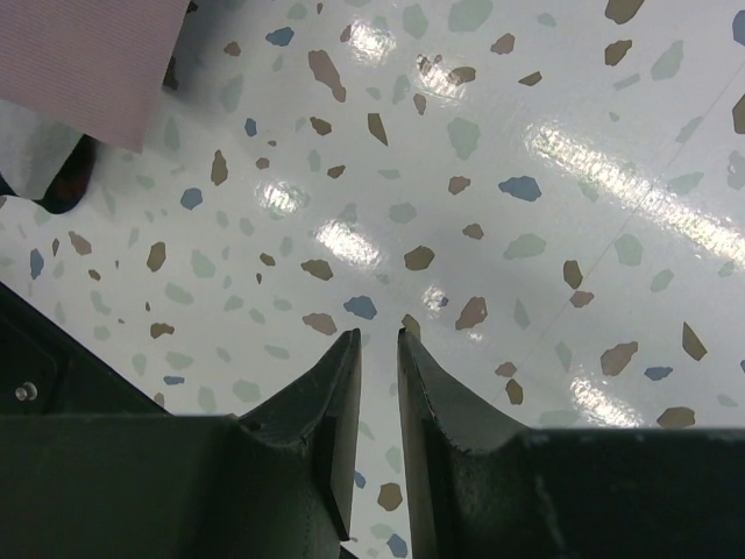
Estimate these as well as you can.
Q: Tell me the gap between the fingertips and the pink cloth at x=84, y=63.
A: Approx. 16.3 cm.
